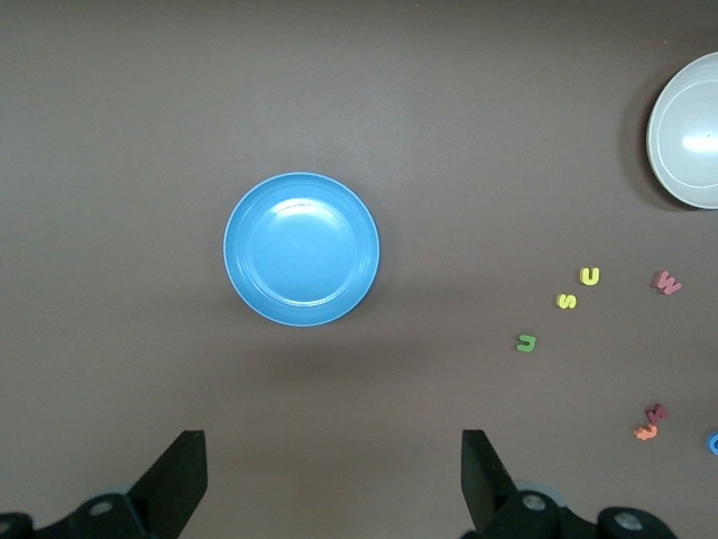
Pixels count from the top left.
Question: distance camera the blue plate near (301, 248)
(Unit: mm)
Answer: 574 mm

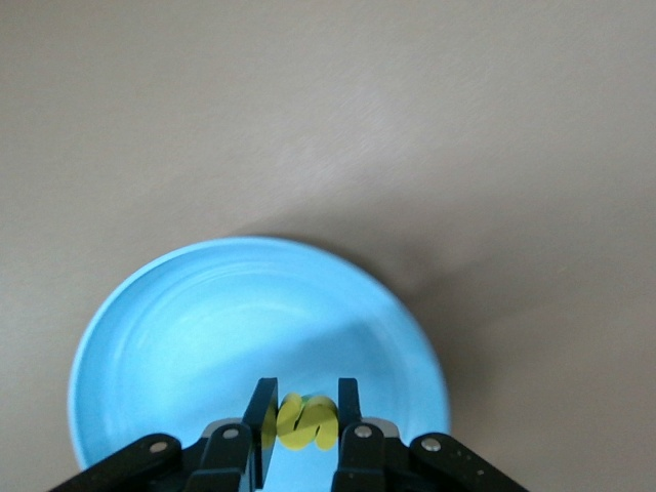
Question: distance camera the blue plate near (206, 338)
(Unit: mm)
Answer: 218 mm

